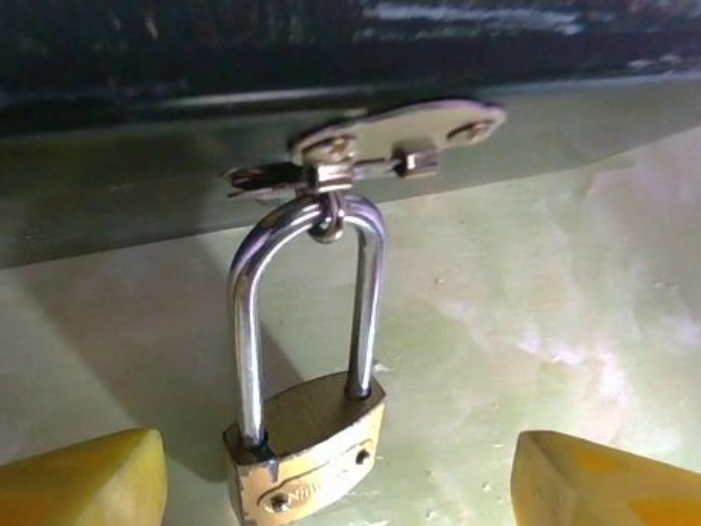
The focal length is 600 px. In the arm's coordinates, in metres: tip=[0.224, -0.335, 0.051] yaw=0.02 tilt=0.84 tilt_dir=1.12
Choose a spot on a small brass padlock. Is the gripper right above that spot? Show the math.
Small brass padlock: pixel (301, 460)
Spot straight below the gripper: (312, 419)
Gap right in the picture ≈ -0.001 m
Gap up in the picture ≈ -0.006 m
Picture right, in the arm's axes = (cos(yaw), sin(yaw)) = (cos(0.02), sin(0.02)) = (1.000, 0.020)
Picture up, in the arm's axes = (-sin(yaw), cos(yaw)) = (-0.020, 1.000)
Move = gap right × picture right + gap up × picture up = -0.001 × (1.000, 0.020) + (-0.006) × (-0.020, 1.000) = (-0.001, -0.006) m
New position = tip + move = (0.224, -0.335) + (-0.001, -0.006) = (0.223, -0.341) m
Distance to move = √((-0.001)² + (-0.006)²) = 0.006 m
Lined up (within 0.02 m)? 0.006 < 0.02, so yes
